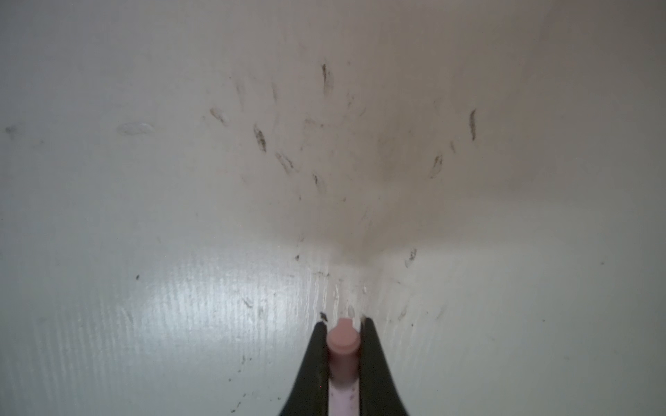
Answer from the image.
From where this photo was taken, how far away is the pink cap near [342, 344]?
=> 3.1 inches
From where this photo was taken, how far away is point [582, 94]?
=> 4.5 inches
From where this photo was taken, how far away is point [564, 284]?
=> 5.5 inches
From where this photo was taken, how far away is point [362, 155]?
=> 4.3 inches
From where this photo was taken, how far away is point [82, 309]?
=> 4.4 inches
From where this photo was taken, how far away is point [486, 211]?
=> 4.8 inches
